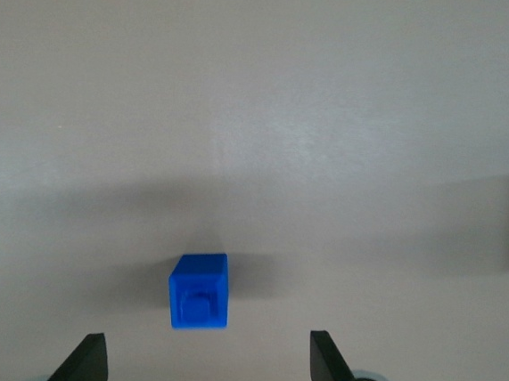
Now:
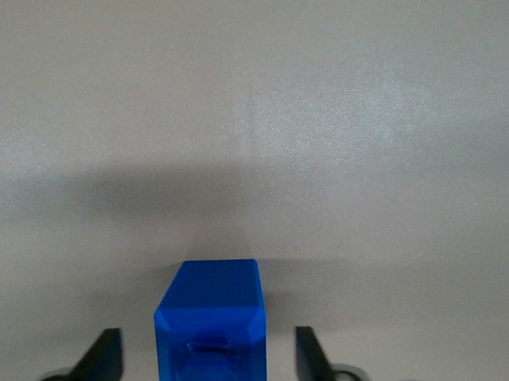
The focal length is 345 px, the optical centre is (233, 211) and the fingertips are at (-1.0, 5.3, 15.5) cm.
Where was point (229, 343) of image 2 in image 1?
[207, 291]
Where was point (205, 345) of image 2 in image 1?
[195, 292]
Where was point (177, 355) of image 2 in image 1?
[180, 297]
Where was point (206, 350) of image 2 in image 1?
[195, 295]
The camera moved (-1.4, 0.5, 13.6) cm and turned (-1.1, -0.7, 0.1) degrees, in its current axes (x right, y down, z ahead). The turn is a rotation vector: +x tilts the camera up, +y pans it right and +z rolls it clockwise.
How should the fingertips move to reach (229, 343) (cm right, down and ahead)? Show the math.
In image 1: (207, 291)
Lens distortion: small
Without the rotation = (207, 291) rotated by (1.1, 0.7, -0.1) degrees = (211, 284)
Parallax in y = 284 - 343 = -59 px
Pixels from centre = 284 - 211 = 73 px
Depth = (focal length * move down - pixels from centre * move ahead) / parallax = (345 * 0.5 - 73 * 13.6) / (-59) = (172.5 - 992.8) / (-59) = -820.3 / (-59) = 13.9 cm
Right of the camera = (x - centre x) * depth / focal length = (229 - 233) * 13.9 / 345 = -0.2 cm
Down from the camera = (y - centre y) * depth / focal length = (343 - 211) * 13.9 / 345 = 5.3 cm
From the fingertips = (right, down, depth) - fingertips = (-0.2, 5.3, 13.9) - (-1.0, 5.3, 15.5) = (0.8, 0.0, -1.6) cm
If I closed now, would that point be between the fingertips? yes
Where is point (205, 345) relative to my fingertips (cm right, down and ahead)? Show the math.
In image 1: (195, 292)
Lens distortion: small
Without the rotation = (195, 292) rotated by (1.1, 0.7, -0.1) degrees = (200, 285)
Parallax in y = 285 - 345 = -60 px
Pixels from centre = 285 - 211 = 74 px
Depth = (focal length * move down - pixels from centre * move ahead) / parallax = (345 * 0.5 - 74 * 13.6) / (-60) = (172.5 - 1006.4) / (-60) = -833.9 / (-60) = 13.9 cm
Right of the camera = (x - centre x) * depth / focal length = (205 - 233) * 13.9 / 345 = -1.1 cm
Down from the camera = (y - centre y) * depth / focal length = (345 - 211) * 13.9 / 345 = 5.4 cm
From the fingertips = (right, down, depth) - fingertips = (-1.1, 5.4, 13.9) - (-1.0, 5.3, 15.5) = (-0.1, 0.1, -1.6) cm
If I closed now, would that point be between the fingertips? yes
